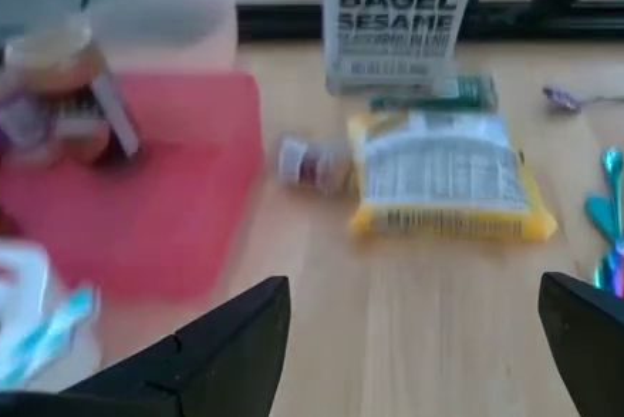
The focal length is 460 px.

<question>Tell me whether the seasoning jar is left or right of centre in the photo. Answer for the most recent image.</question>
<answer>Left</answer>
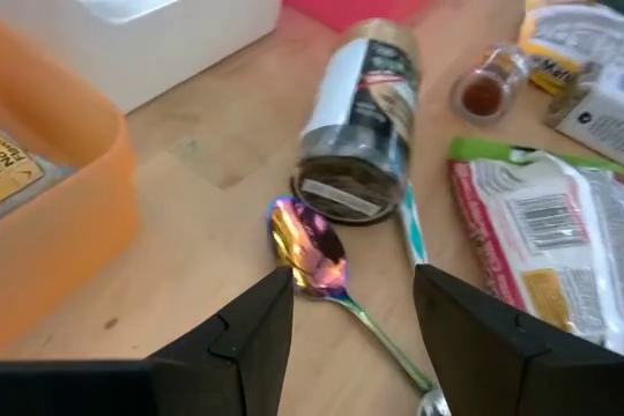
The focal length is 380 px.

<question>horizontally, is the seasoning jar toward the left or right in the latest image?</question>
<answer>Right</answer>
